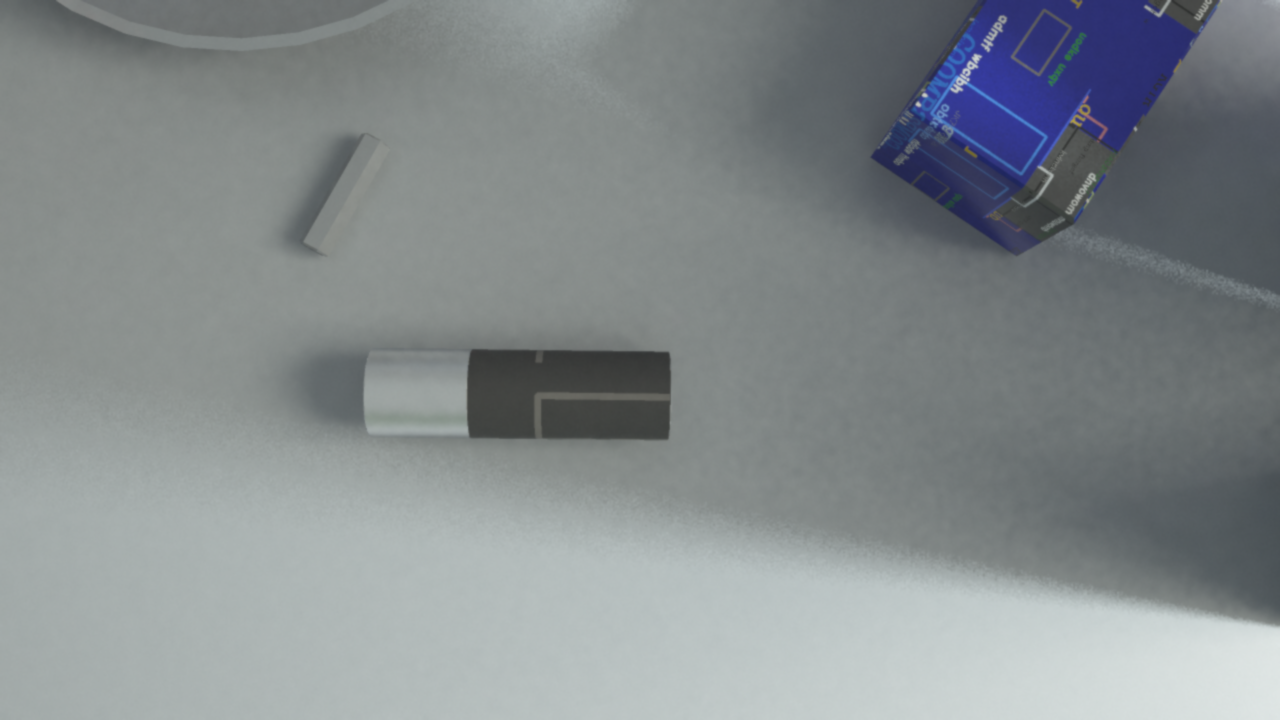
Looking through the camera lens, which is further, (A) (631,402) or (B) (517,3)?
(B) (517,3)

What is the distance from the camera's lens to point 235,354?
0.303 meters

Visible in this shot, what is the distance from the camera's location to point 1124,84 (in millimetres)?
274

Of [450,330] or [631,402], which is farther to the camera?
[450,330]

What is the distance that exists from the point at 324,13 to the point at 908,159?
14.1 cm

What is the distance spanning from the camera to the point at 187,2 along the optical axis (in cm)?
29.4

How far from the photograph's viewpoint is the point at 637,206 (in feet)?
1.014

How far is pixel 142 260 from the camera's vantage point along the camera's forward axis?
0.305 m

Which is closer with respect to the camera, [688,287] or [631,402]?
[631,402]

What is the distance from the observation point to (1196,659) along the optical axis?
301 millimetres

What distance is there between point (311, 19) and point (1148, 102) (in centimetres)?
19.0

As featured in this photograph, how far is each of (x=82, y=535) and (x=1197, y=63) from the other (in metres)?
0.299

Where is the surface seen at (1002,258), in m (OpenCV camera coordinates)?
(0.090, -0.025, 0.310)

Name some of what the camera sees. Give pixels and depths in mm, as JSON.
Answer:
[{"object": "battery", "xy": [517, 394], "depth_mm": 283}]

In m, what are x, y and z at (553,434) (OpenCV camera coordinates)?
(-0.020, 0.017, 0.288)

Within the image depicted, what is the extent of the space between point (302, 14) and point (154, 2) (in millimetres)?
35

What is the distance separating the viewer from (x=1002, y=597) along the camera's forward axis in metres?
0.302

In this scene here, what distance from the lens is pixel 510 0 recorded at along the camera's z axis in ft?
1.029
